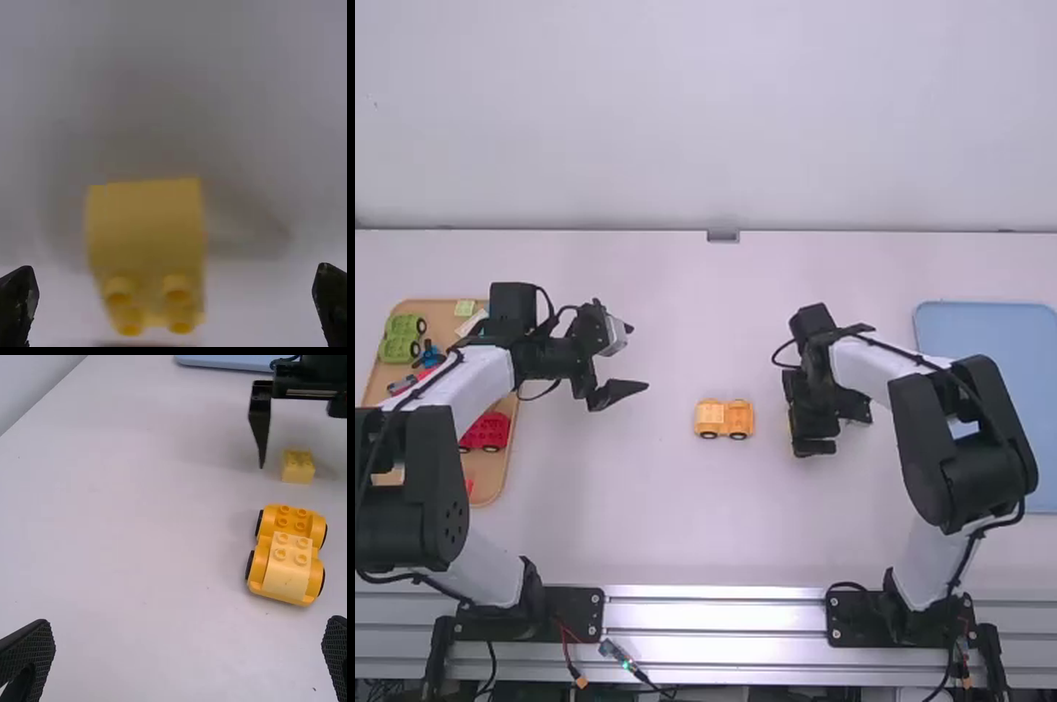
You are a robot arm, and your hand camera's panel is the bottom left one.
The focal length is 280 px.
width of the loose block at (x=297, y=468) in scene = 0.034 m
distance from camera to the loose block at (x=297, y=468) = 0.309 m
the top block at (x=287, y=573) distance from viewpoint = 0.216 m
